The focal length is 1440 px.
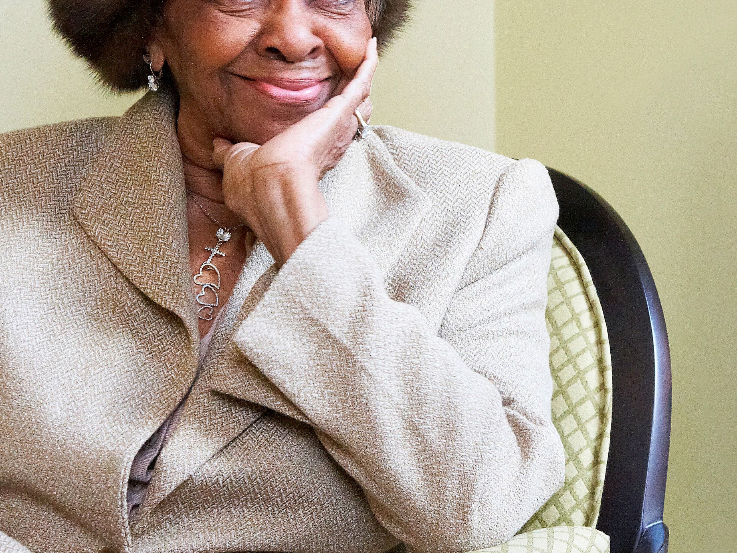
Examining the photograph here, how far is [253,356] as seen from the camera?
1.30 meters

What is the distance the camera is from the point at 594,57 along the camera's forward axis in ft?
6.21

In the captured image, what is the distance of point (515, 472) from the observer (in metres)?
1.29

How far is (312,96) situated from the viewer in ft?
4.89

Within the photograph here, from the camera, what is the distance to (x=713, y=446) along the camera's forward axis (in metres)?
1.67

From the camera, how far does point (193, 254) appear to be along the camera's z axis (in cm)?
151

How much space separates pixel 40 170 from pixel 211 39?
225 mm

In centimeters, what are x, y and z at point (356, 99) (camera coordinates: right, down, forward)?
(-1, -18, 149)

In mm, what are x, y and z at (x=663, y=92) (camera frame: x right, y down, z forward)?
(365, -229, 1749)

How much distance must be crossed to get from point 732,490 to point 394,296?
1.68 feet

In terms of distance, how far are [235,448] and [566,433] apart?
0.32 metres

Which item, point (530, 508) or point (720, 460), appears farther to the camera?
point (720, 460)

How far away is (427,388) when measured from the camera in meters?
1.26

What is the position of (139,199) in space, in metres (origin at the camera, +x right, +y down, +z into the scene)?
(-0.22, -0.08, 1.47)

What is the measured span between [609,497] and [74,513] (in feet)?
1.62

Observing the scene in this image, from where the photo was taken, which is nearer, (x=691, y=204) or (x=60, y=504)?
(x=60, y=504)

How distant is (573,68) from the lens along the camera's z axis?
194cm

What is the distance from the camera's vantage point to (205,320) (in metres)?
1.45

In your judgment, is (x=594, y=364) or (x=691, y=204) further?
(x=691, y=204)

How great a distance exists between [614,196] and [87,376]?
764mm

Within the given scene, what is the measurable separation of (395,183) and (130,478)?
1.28 ft
